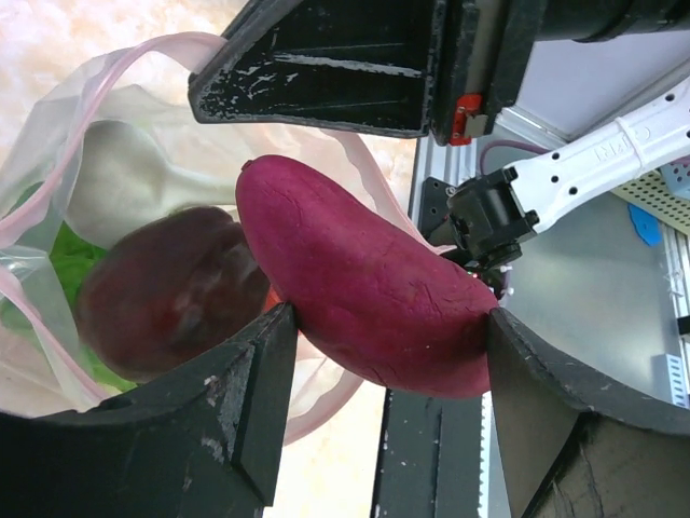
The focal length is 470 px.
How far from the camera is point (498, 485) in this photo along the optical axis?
485 mm

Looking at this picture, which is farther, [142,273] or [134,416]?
[142,273]

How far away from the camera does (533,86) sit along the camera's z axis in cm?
69.7

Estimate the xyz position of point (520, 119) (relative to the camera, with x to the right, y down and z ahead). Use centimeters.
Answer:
(28.5, -22.7, 73.1)

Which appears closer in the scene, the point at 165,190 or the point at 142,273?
the point at 142,273

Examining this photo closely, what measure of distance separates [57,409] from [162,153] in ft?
0.793

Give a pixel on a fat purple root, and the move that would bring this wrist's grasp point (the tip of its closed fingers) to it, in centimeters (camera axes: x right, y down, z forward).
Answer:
(356,270), offset (-1.1, -1.6, -2.0)

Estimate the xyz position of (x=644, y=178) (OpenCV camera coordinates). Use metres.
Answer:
(0.477, -0.128, 0.696)

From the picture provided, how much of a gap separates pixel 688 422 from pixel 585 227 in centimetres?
73.2

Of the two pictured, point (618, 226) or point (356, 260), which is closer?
point (356, 260)

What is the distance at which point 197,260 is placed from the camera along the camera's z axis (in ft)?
0.626

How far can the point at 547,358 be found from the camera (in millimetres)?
95

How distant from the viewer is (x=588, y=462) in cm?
6.7

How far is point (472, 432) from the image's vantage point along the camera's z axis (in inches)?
19.29

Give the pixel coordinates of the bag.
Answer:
(38, 151)

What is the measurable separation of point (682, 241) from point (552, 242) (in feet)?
1.114

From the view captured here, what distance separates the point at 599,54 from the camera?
2.045 feet

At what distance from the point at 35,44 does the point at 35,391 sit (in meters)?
0.316

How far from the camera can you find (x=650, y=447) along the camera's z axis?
0.162ft
